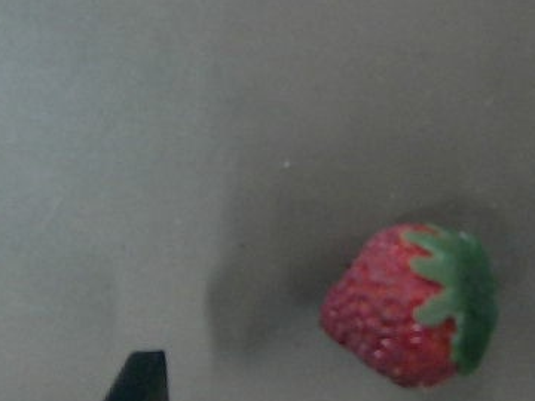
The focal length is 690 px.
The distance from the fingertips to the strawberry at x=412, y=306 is 0.04 m.
